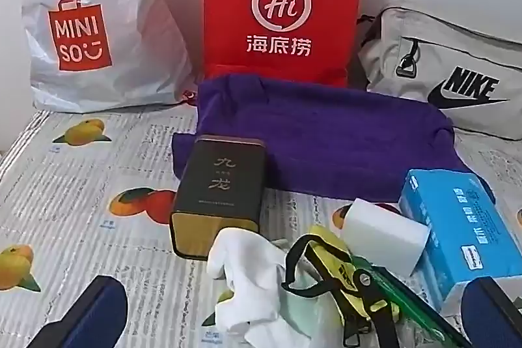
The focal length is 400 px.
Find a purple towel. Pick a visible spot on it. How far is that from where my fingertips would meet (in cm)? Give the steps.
Where the fingertips would meet: at (294, 269), depth ~ 13.1 cm
Purple towel: at (332, 143), depth ~ 54.3 cm
Forward = object depth - fingertip depth = 54.3 - 13.1 = 41.2 cm
Right of the fingertips ~ 5.1 cm
Down from the fingertips ~ -6.4 cm
Total distance = sqrt(forward**2 + right**2 + down**2) = sqrt(41.2**2 + 5.1**2 + (-6.4)**2) = 42.0 cm
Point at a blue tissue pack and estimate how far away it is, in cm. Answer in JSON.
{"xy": [470, 243], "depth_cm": 34.0}
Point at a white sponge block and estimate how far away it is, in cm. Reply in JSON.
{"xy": [379, 234], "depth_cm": 36.3}
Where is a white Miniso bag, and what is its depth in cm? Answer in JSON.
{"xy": [105, 40], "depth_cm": 46.0}
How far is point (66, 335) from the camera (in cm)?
7.2
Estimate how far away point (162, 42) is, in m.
0.519
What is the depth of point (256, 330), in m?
0.273
